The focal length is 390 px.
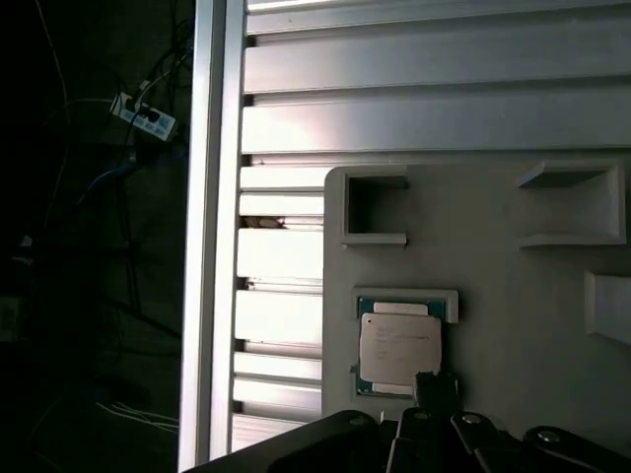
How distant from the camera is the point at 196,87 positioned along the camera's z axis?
0.25 m

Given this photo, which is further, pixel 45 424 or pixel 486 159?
pixel 45 424

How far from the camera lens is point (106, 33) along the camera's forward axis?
3.775 ft

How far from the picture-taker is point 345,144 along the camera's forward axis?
0.23m

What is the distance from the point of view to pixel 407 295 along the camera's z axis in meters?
0.21

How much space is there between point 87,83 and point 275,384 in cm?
126.1

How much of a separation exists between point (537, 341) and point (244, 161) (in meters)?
0.19

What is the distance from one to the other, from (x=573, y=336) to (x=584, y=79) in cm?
13.5

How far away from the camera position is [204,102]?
24.5 centimetres

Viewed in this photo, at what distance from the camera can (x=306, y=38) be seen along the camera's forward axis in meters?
0.24

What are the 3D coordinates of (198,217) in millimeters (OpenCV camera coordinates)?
(-72, -17, 244)

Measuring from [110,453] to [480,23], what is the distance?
4.309 feet

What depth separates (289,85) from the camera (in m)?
0.24

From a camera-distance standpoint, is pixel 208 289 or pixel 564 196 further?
pixel 208 289

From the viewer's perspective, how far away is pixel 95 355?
43.63 inches

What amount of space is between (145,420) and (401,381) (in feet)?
3.53

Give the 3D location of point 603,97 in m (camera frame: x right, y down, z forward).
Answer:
(0.151, -0.077, 0.202)

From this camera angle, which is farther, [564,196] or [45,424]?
[45,424]

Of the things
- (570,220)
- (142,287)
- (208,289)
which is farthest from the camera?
(142,287)

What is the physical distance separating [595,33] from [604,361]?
6.69 inches

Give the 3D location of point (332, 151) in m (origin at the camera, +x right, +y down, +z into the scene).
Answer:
(0.011, -0.056, 0.234)

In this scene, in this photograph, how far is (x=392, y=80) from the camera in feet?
0.75

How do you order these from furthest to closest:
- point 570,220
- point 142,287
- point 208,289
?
1. point 142,287
2. point 208,289
3. point 570,220
